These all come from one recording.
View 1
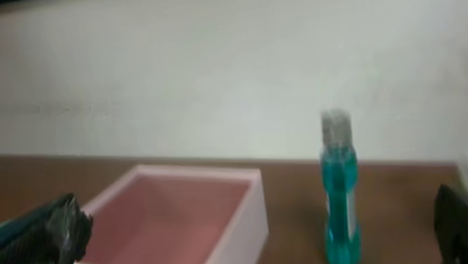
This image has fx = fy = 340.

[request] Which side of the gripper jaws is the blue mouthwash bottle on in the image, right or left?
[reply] right
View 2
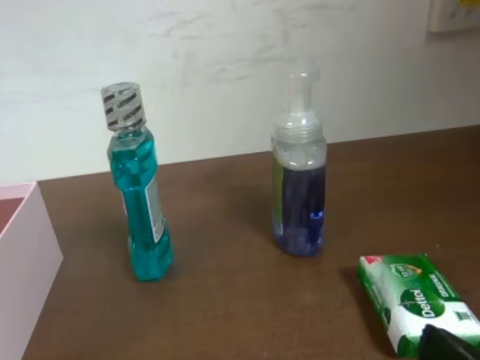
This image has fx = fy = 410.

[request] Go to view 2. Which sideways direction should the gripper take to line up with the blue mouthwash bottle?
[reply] left
